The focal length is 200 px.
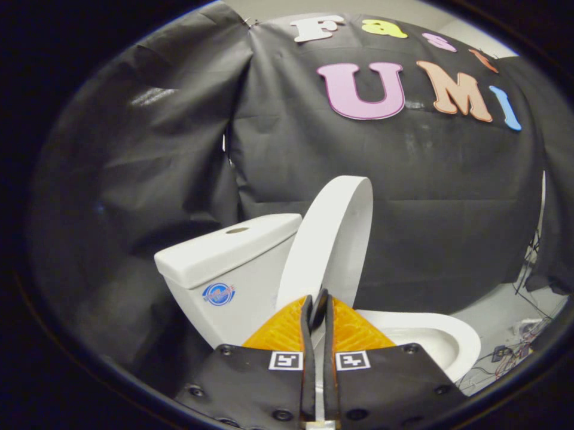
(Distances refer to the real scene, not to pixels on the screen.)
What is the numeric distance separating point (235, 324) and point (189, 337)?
0.875 ft

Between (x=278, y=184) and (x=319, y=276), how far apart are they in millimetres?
546

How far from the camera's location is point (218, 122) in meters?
0.55

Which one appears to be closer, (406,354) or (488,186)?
(406,354)

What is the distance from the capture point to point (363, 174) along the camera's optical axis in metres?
0.58

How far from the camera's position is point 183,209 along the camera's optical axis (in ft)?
1.44

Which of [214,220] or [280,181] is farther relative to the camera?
[280,181]

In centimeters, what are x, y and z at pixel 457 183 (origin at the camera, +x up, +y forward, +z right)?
(13.6, 47.8, 57.3)

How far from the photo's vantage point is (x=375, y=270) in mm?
617

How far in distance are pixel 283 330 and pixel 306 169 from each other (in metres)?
0.59

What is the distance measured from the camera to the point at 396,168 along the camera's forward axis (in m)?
0.54

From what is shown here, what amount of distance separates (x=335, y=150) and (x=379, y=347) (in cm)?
62.3

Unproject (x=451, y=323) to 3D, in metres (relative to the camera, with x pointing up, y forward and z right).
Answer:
(-0.286, 0.254, 0.355)

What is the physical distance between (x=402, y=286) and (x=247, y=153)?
2.620 ft

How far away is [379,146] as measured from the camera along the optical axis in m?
0.55

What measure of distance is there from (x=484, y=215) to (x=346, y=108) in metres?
0.69

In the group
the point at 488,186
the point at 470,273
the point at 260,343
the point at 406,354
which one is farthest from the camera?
the point at 470,273

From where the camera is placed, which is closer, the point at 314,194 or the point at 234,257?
the point at 234,257

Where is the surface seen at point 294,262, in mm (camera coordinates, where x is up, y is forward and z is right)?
(-39, 136, 5)

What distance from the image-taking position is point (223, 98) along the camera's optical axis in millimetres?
533

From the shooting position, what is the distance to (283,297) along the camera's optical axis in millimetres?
133

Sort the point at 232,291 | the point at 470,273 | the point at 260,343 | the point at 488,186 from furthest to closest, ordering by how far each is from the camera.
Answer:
the point at 470,273
the point at 488,186
the point at 232,291
the point at 260,343

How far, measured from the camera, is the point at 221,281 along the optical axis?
0.25m
